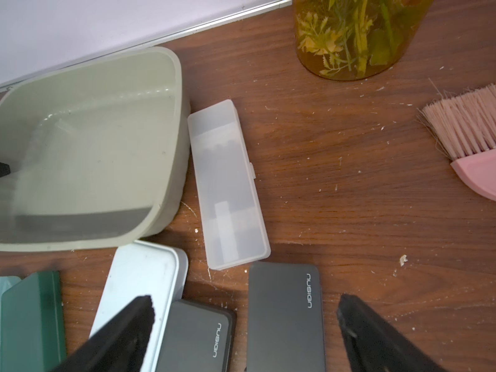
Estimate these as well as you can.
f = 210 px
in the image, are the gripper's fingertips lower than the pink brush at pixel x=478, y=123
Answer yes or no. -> yes
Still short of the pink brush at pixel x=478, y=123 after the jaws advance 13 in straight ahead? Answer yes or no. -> no
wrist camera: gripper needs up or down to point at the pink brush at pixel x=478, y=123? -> up
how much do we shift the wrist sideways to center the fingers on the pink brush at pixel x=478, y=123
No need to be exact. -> right: 10 in
